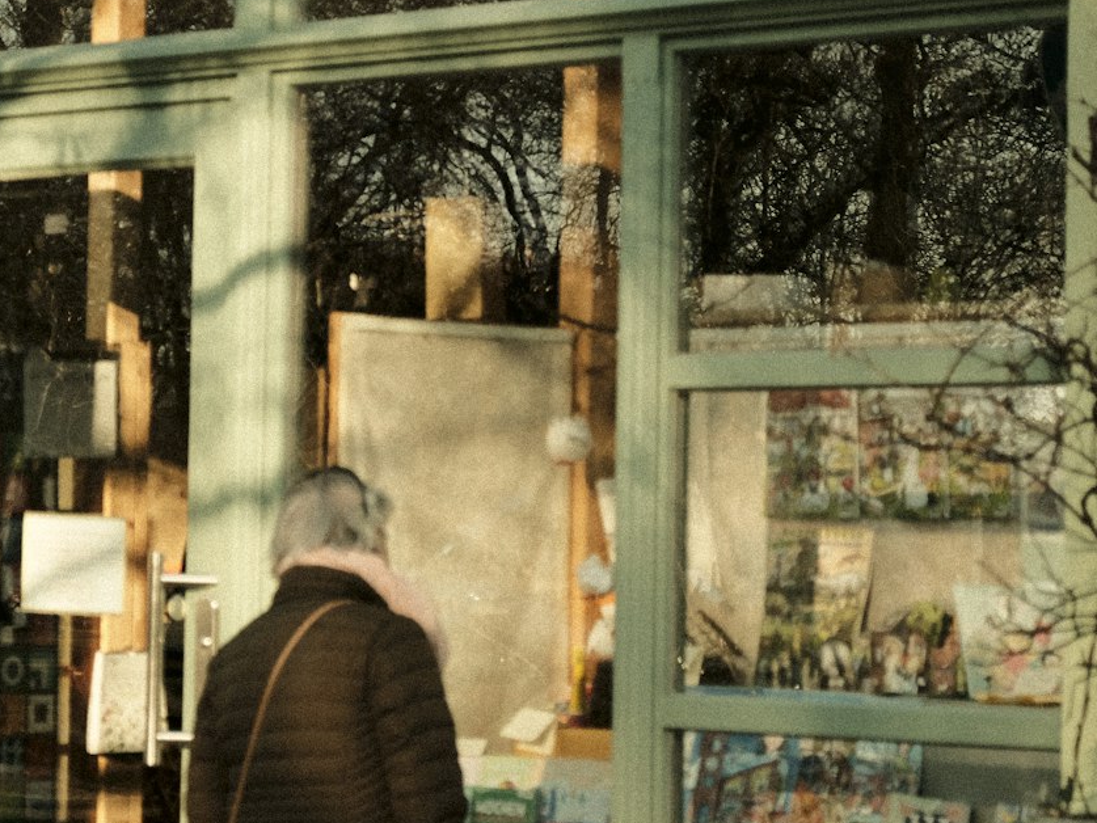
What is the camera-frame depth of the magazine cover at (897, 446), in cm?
575.8
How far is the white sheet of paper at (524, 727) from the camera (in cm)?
619.1
